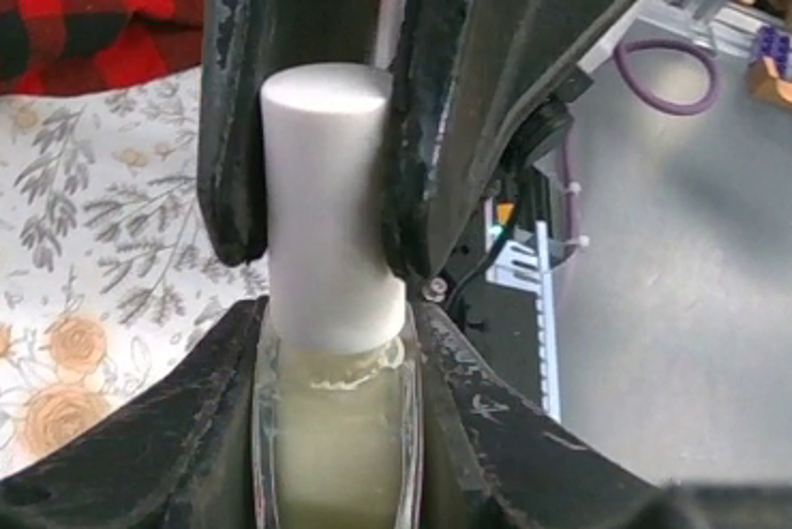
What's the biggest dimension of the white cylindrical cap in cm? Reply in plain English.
3.3 cm or so.
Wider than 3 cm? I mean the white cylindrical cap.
nope
